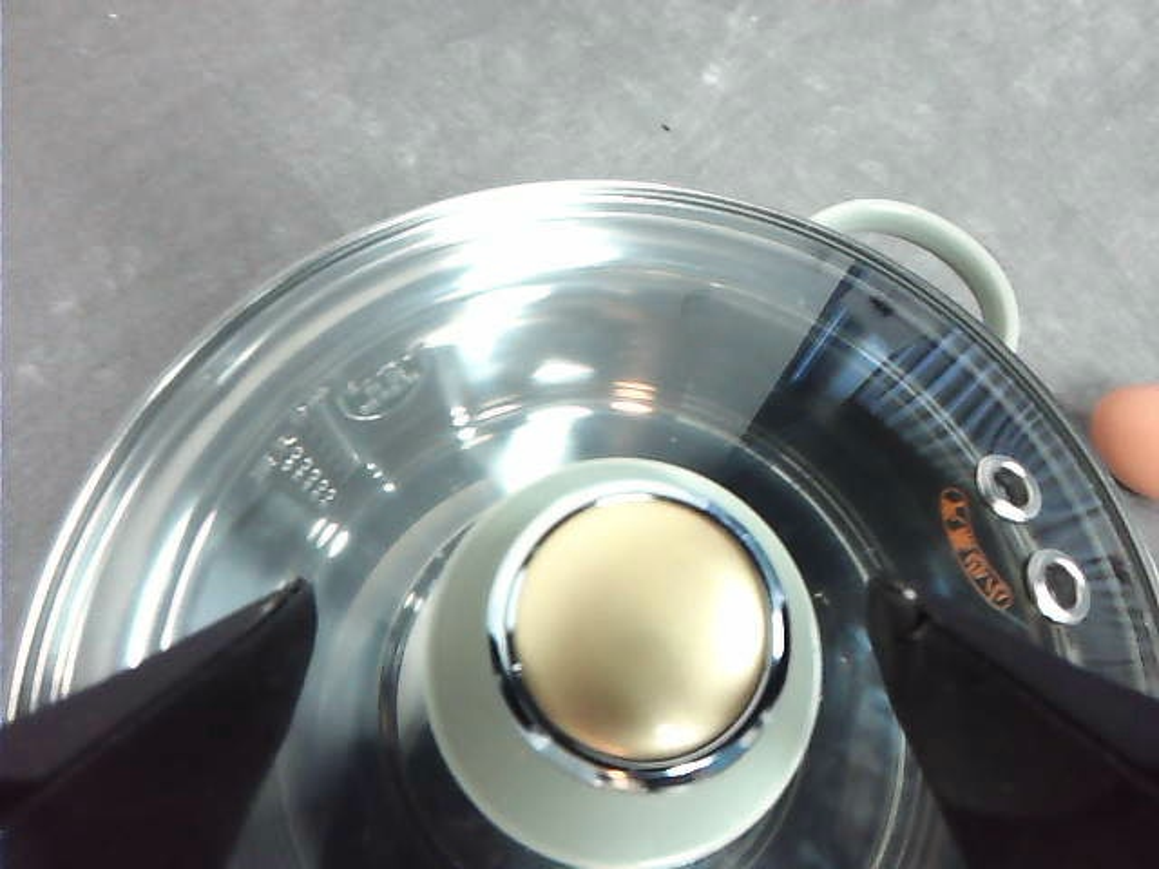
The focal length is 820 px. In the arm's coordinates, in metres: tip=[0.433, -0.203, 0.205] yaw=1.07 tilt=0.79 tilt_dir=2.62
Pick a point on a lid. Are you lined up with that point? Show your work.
Lid: pixel (497, 339)
Spot straight below the gripper: (592, 601)
Offset right in the picture ≈ -0.026 m
Offset up in the picture ≈ 0.091 m
Picture right, in the arm's axes = (cos(yaw), sin(yaw)) = (cos(1.07), sin(1.07)) = (0.480, 0.877)
Picture up, in the arm's axes = (-sin(yaw), cos(yaw)) = (-0.877, 0.480)
Move = offset right × picture right + offset up × picture up = -0.026 × (0.480, 0.877) + 0.091 × (-0.877, 0.480) = (-0.092, 0.021) m
New position = tip + move = (0.433, -0.203) + (-0.092, 0.021) = (0.341, -0.182) m
Distance to move = √((-0.092)² + 0.021²) = 0.094 m
Lined up (within 0.02 m)? 0.094 ≥ 0.02, so no
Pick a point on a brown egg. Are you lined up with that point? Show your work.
Brown egg: pixel (1125, 420)
Spot straight below the gripper: (592, 601)
Offset right in the picture ≈ 0.211 m
Offset up in the picture ≈ 0.108 m
Picture right, in the arm's axes = (cos(yaw), sin(yaw)) = (cos(1.07), sin(1.07)) = (0.480, 0.877)
Picture up, in the arm's axes = (-sin(yaw), cos(yaw)) = (-0.877, 0.480)
Move = offset right × picture right + offset up × picture up = 0.211 × (0.480, 0.877) + 0.108 × (-0.877, 0.480) = (0.007, 0.237) m
New position = tip + move = (0.433, -0.203) + (0.007, 0.237) = (0.440, 0.034) m
Distance to move = √(0.007² + 0.237²) = 0.237 m
Lined up (within 0.02 m)? 0.237 ≥ 0.02, so no
